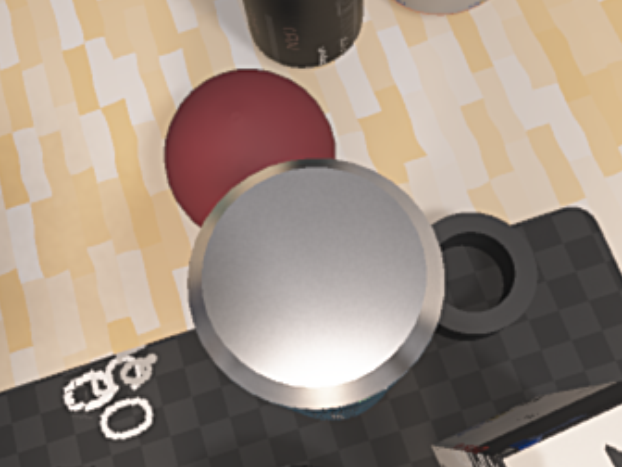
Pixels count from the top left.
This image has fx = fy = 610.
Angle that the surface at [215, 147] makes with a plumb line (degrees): 68°
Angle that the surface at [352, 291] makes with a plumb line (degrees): 90°
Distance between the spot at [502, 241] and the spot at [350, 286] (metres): 0.137 metres
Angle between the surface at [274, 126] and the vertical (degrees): 67°
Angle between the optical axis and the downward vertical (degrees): 18°
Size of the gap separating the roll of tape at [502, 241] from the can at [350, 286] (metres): 0.011 metres
